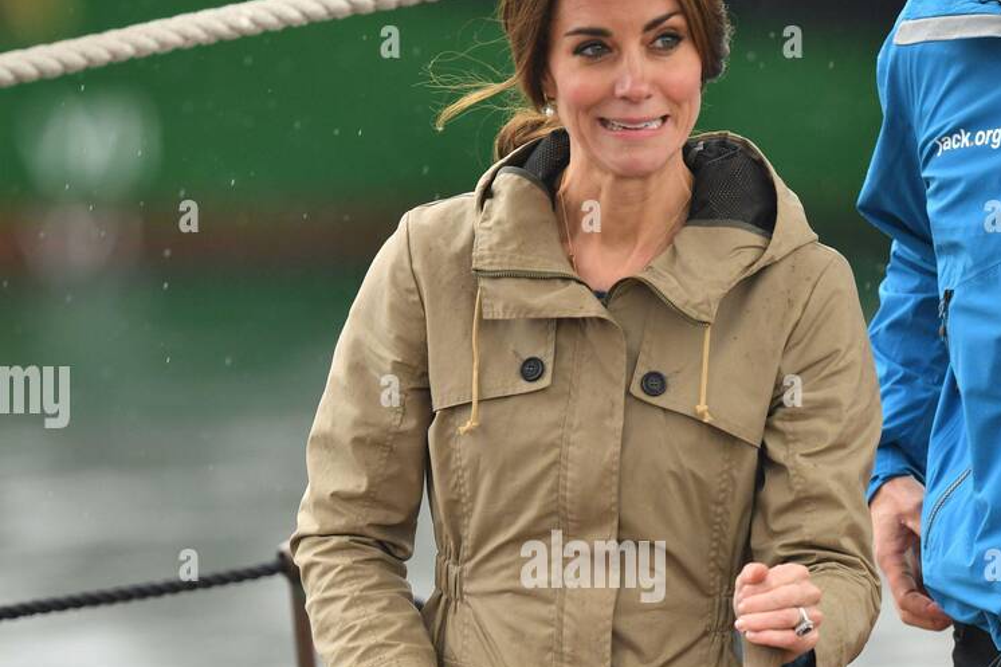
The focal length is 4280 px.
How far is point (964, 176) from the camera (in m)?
3.917
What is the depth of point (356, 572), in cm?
363.0
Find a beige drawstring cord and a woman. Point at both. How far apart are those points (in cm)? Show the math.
Beige drawstring cord: pixel (474, 365), depth ≈ 357.7 cm
Woman: pixel (584, 524), depth ≈ 356.4 cm
Difference across the image ≈ 16.1 cm
Depth difference = 357.7 - 356.4 = 1.3 cm
Total distance = √(difference across the image² + depth difference²) = √(16.1² + 1.3²) = 16.2 cm
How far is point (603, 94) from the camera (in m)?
3.520
